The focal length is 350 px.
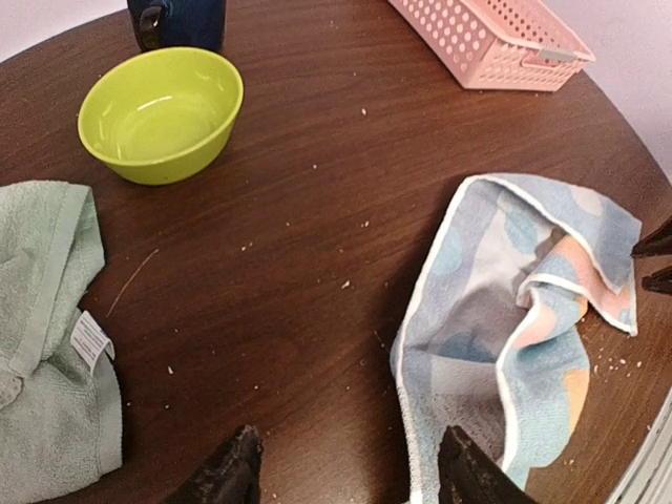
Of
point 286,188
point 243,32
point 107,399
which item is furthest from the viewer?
point 243,32

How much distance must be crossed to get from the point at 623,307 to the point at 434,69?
1.052ft

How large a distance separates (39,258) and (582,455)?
42.0 centimetres

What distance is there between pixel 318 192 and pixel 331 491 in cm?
19.7

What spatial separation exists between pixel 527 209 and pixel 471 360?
5.66 inches

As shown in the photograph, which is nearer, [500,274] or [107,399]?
[107,399]

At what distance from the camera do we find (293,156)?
255 mm

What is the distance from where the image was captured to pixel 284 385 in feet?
0.640

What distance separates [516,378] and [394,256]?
0.379 feet

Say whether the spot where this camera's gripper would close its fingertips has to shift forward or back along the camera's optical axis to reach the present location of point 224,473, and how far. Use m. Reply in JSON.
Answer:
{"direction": "back", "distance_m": 0.025}

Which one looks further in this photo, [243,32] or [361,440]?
[243,32]

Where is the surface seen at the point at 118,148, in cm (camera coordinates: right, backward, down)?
(-16.2, -20.9, -8.2)

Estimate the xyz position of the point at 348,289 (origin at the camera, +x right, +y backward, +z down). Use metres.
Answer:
(0.002, -0.226, 0.017)

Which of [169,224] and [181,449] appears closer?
[181,449]

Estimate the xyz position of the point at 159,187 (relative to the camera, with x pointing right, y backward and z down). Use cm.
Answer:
(-13.1, -22.3, -5.3)

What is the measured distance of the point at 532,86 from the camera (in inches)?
14.45

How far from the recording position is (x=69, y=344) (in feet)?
0.541

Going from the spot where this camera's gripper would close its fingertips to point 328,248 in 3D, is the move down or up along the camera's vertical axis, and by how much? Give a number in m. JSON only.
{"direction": "up", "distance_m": 0.062}

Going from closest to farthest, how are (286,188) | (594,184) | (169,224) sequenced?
(169,224) → (286,188) → (594,184)

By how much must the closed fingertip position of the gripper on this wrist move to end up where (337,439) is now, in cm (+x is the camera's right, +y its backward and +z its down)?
(-0.5, -9.6, 5.0)

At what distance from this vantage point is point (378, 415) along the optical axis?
20.0 centimetres

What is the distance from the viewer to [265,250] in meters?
0.224

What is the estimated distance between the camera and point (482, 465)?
68 millimetres

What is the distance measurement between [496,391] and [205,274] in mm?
197

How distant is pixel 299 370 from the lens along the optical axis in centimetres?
20.1

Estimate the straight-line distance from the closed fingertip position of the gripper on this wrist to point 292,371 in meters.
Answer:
0.111

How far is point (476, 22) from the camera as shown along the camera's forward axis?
0.278 meters
